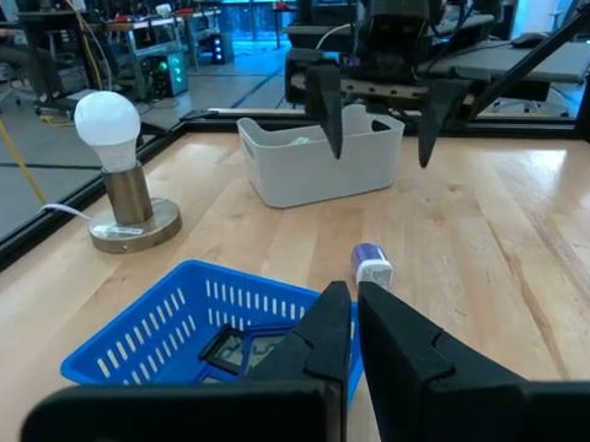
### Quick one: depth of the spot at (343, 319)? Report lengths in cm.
Its depth is about 8.1 centimetres.

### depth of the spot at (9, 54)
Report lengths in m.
The spot at (9, 54) sits about 3.746 metres away.

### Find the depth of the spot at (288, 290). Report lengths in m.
0.289 metres from the camera.

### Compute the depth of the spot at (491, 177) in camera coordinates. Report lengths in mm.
It's 600 millimetres away.

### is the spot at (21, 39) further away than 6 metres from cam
Nope.

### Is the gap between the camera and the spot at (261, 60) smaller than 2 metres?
Nope.

